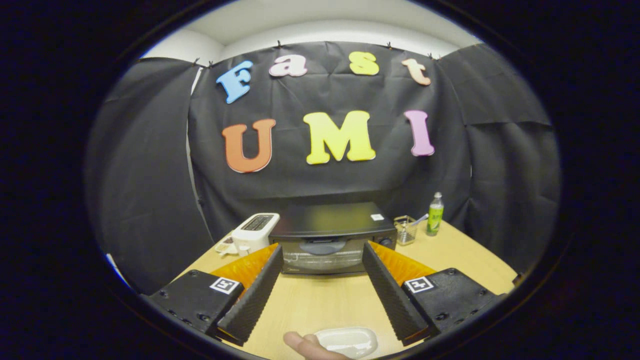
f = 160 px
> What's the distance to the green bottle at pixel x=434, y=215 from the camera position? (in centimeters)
53.1
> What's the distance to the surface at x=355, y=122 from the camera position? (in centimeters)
77.6
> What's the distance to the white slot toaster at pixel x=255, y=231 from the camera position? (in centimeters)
45.1
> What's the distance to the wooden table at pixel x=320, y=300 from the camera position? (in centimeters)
32.7
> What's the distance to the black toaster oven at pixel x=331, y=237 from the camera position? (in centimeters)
36.7
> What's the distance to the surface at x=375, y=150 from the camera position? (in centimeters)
77.5
